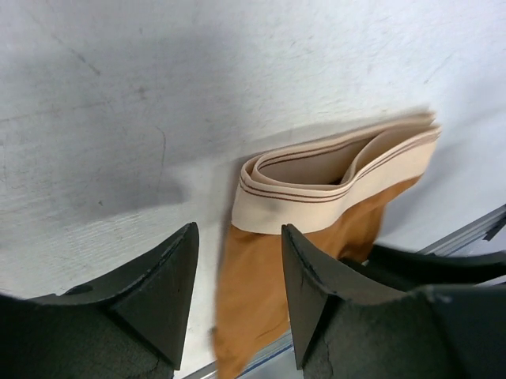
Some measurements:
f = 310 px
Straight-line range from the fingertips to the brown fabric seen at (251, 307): 12.7 cm.
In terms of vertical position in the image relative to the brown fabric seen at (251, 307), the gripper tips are further up.
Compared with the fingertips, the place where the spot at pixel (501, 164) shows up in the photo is higher.
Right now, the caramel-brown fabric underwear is 9.6 cm from the gripper tips.
